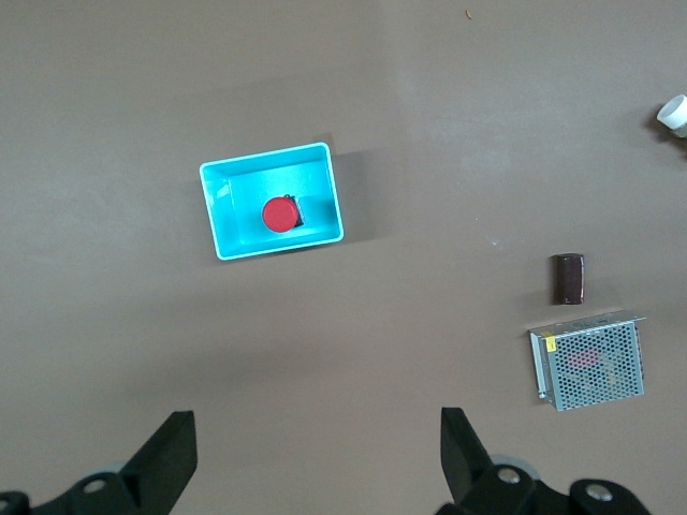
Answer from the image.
[request] Does the red button appear on the right-hand side relative to the gripper? (yes/no)
[reply] No.
[request] How far forward until the jaws are level with the red button? [inches] Leave out the unit.
[reply] 11.6
